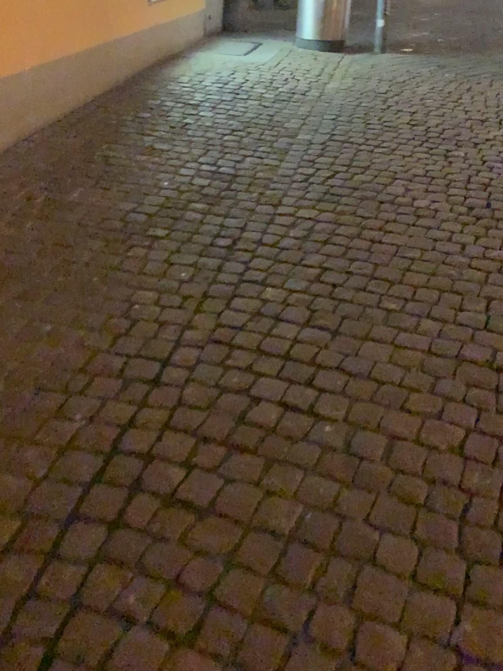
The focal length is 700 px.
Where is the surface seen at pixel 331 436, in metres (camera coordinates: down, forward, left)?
(0.27, 1.90, -0.22)

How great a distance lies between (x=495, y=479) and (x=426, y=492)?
188mm

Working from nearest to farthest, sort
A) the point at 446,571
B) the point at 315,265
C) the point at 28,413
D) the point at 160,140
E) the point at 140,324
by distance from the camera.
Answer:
the point at 446,571 < the point at 28,413 < the point at 140,324 < the point at 315,265 < the point at 160,140

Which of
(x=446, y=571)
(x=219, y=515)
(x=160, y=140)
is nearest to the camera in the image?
(x=446, y=571)

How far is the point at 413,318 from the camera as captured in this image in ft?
7.92

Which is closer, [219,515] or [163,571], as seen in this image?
[163,571]

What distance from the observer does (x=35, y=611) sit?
57.8 inches

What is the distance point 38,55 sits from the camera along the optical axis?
12.9 ft

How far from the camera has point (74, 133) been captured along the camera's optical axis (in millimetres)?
4067

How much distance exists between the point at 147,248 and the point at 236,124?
74.5 inches

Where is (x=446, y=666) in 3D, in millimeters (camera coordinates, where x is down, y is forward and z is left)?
(622, 1339, -367)

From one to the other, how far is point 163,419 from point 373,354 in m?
0.71

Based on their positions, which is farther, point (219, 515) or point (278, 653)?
point (219, 515)

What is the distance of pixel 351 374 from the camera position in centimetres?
215

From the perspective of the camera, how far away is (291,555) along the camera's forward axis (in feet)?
5.16

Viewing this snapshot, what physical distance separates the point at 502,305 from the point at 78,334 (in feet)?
4.88

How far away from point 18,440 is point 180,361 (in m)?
0.55

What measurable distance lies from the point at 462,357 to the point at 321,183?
1.67 meters

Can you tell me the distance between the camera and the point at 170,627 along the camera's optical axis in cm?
143

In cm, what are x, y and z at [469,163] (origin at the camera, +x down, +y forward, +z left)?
(-97, 387, -123)

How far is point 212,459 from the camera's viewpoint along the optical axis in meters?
1.84

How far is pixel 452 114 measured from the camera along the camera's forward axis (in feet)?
15.6

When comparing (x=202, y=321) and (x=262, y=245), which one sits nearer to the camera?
(x=202, y=321)
